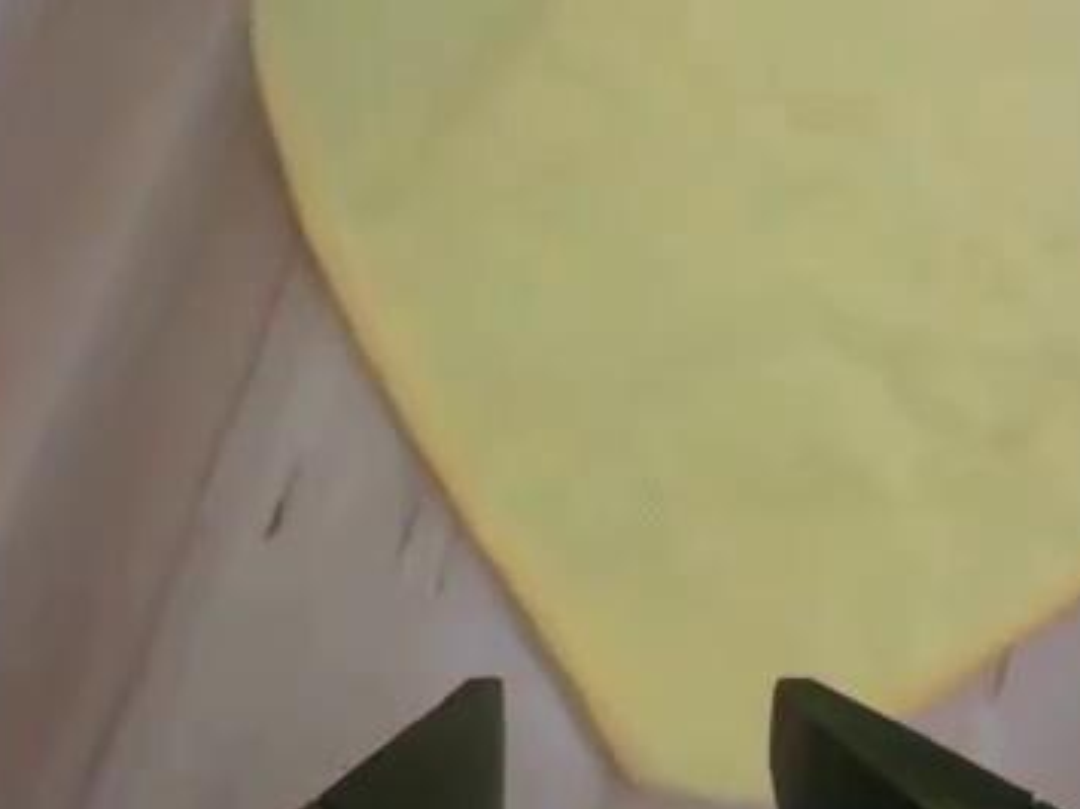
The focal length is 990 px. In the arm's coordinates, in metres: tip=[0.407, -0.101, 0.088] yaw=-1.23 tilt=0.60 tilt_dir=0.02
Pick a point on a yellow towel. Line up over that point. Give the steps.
Yellow towel: at (862, 284)
Going straight down, the gripper lands at: (493, 732)
Offset right in the picture ≈ 0.089 m
Offset up in the picture ≈ 0.110 m
Picture right, in the arm's axes = (cos(yaw), sin(yaw)) = (cos(-1.23), sin(-1.23)) = (0.334, -0.942)
Picture up, in the arm's axes = (-sin(yaw), cos(yaw)) = (0.942, 0.334)
Move = offset right × picture right + offset up × picture up = 0.089 × (0.334, -0.942) + 0.110 × (0.942, 0.334) = (0.133, -0.047) m
New position = tip + move = (0.407, -0.101) + (0.133, -0.047) = (0.540, -0.148) m
Distance to move = √(0.133² + (-0.047)²) = 0.141 m
Lined up already (within 0.02 m)? 0.141 ≥ 0.02, so no
